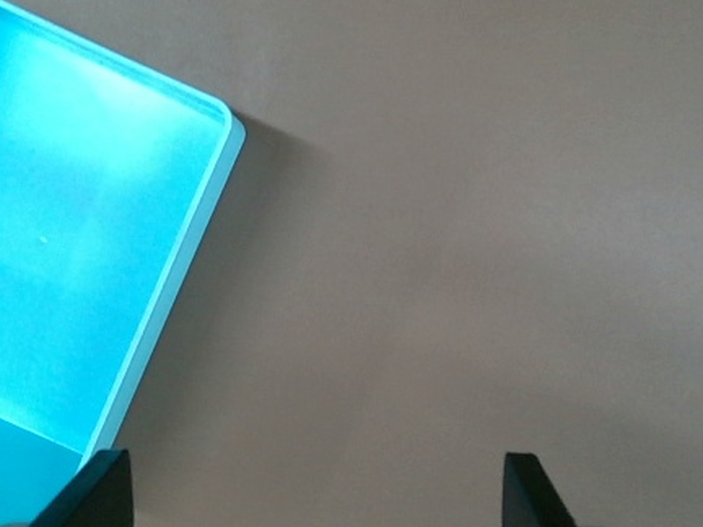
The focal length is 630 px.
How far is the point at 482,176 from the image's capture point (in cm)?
47.5

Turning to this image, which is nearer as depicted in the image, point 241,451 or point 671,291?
point 671,291

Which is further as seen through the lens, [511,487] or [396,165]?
[396,165]

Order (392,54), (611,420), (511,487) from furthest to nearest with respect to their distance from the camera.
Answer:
(611,420), (392,54), (511,487)

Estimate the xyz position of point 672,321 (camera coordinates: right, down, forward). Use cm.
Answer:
(25.1, 4.5, 48.8)

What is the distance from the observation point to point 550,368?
49.8 cm

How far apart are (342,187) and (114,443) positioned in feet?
0.917

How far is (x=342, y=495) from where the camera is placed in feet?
1.707

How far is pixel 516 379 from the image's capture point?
50.0 cm

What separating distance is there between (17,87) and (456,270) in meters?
0.363

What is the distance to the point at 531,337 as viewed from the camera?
49.4 cm

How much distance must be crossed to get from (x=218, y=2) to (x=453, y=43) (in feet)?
0.576

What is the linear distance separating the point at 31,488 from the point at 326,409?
0.224m

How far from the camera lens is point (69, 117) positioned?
477mm

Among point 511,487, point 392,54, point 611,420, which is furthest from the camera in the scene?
point 611,420

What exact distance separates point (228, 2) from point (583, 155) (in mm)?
288

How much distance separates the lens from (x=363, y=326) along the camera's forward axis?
1.629 feet

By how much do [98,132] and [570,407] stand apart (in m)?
0.426

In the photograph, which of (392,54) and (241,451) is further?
(241,451)

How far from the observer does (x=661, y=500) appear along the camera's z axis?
51.3 cm

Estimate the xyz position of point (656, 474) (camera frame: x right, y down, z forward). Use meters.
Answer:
(0.247, 0.171, 0.509)

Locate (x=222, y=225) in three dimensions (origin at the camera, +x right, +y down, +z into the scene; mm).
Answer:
(-100, -30, 487)

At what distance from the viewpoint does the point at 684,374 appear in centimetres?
49.5
